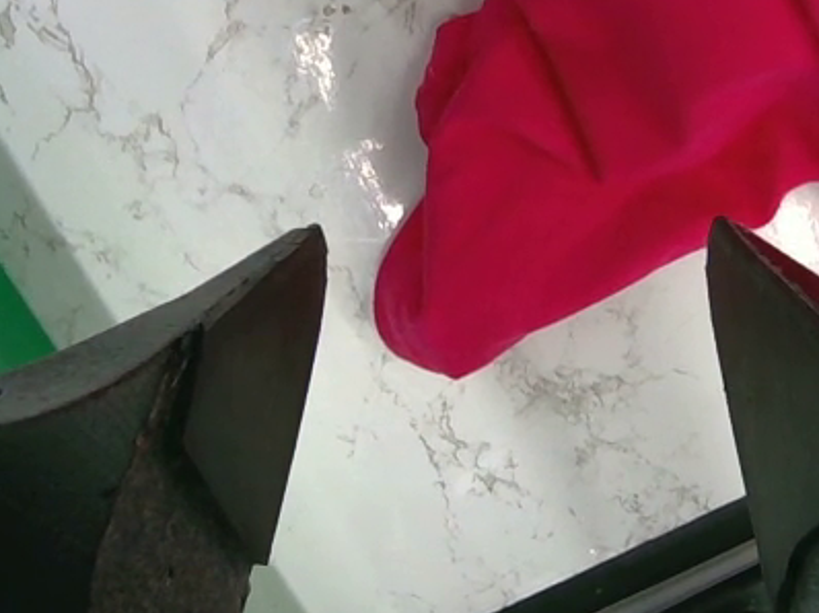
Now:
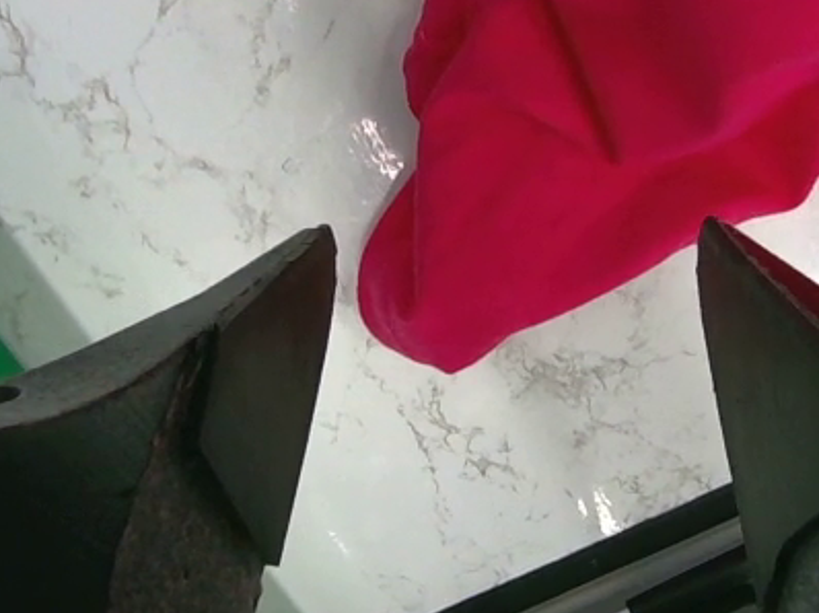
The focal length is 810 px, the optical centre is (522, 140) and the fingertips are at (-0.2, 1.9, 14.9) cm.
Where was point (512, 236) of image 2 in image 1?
[510, 248]
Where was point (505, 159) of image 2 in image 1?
[503, 178]
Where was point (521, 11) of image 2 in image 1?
[515, 48]
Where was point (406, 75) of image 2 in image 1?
[418, 108]
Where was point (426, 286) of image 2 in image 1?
[434, 297]
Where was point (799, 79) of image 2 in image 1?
[751, 98]
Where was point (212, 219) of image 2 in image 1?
[247, 239]
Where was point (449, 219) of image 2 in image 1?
[454, 232]
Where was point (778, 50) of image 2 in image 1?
[728, 70]
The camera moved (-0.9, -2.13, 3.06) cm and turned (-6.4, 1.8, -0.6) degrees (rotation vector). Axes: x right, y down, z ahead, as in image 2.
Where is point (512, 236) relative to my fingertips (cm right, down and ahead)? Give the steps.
Same point in image 1: (510, 248)
Lens distortion: small
Without the rotation = (510, 248) rotated by (6.4, -1.8, 0.6) degrees = (484, 157)
Disparity in y = 157 − 236 = -79 px
Pixels from centre = 157 − 140 = 17 px
Depth = (focal length × move down − pixels from centre × move ahead) / disparity = (810 × (-2.13) − 17 × 3.06) / (-79) = (-1725.3 − 52.02) / (-79) = -1777.32 / (-79) = 22.5 cm
Right of the camera = (x − centre x) × depth / focal length = (512 − 522) × 22.5 / 810 = -0.3 cm
Down from the camera = (y − centre y) × depth / focal length = (236 − 140) × 22.5 / 810 = 2.7 cm
From the fingertips = (right, down, depth) − fingertips = (-0.3, 2.7, 22.5) − (-0.2, 1.9, 14.9) = (-0.1, 0.8, 7.6) cm
Between the fingers? no
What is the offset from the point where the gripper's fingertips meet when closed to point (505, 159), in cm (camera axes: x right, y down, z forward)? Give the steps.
Same point in image 1: (503, 178)
Lens distortion: small
Without the rotation = (503, 178) rotated by (6.4, -1.8, 0.6) degrees = (478, 87)
Disparity in y = 87 − 159 = -72 px
Pixels from centre = 87 − 140 = -53 px
Depth = (focal length × move down − pixels from centre × move ahead) / disparity = (810 × (-2.13) − (-53) × 3.06) / (-72) = (-1725.3 − (-162.18)) / (-72) = -1563.12 / (-72) = 21.7 cm
Right of the camera = (x − centre x) × depth / focal length = (505 − 522) × 21.7 / 810 = -0.5 cm
Down from the camera = (y − centre y) × depth / focal length = (159 − 140) × 21.7 / 810 = 0.5 cm
From the fingertips = (right, down, depth) − fingertips = (-0.5, 0.5, 21.7) − (-0.2, 1.9, 14.9) = (-0.3, -1.4, 6.8) cm
Between the fingers? no
